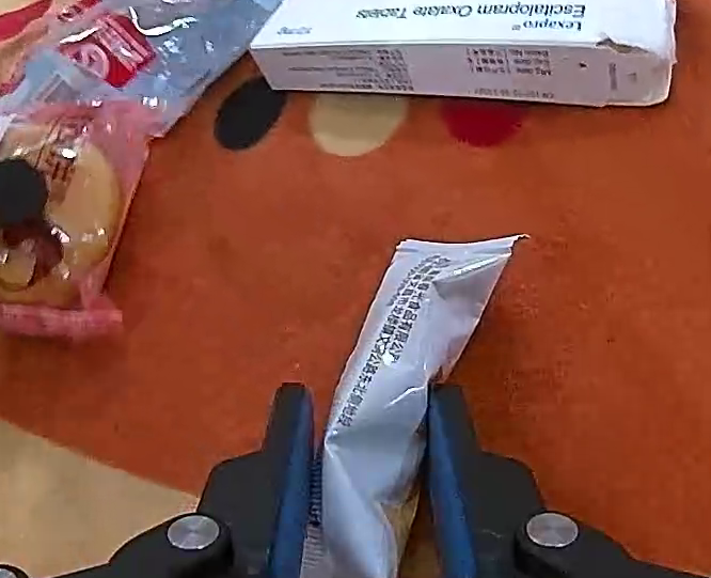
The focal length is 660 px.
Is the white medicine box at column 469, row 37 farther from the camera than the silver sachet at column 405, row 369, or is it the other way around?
the white medicine box
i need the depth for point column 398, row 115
18.7 centimetres
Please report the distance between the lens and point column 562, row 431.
12.3 centimetres
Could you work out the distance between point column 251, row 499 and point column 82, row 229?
11.4 centimetres
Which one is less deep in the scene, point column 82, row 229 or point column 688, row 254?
point column 688, row 254
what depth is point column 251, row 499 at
9.1 centimetres
